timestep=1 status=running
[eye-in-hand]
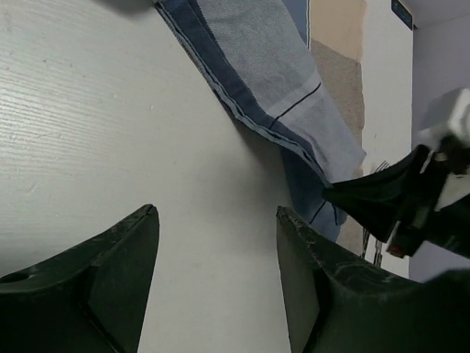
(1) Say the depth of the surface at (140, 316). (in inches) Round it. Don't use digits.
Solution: Five inches.
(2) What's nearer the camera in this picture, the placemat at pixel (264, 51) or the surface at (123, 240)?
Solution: The surface at (123, 240).
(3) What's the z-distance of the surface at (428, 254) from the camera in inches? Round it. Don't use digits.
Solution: Twenty-nine inches.
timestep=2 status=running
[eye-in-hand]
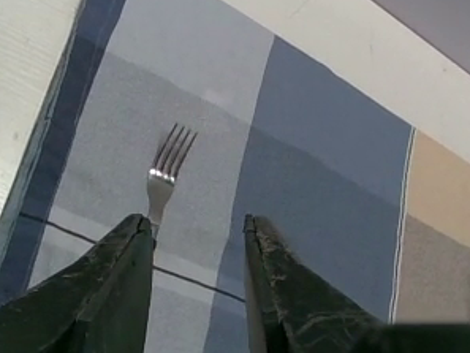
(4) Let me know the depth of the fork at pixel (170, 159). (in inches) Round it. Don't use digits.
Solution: Twenty-one inches.
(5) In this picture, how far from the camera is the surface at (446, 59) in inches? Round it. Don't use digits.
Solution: Thirty-two inches.
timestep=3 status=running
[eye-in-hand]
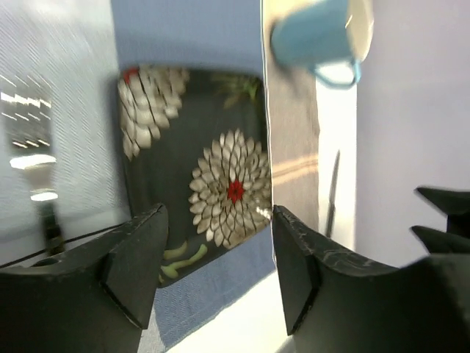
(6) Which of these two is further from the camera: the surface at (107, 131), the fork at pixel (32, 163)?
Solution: The surface at (107, 131).
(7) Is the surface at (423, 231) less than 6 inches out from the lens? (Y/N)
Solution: N.
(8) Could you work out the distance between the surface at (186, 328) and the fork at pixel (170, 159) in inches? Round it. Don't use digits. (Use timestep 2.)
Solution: Five inches.
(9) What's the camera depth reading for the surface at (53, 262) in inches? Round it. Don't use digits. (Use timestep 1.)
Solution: Three inches.
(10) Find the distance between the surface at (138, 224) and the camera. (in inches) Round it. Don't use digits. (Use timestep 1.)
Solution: Five inches.
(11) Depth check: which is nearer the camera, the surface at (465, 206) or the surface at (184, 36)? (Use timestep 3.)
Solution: The surface at (184, 36).
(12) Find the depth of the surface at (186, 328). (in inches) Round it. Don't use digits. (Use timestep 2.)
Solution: Twenty inches.
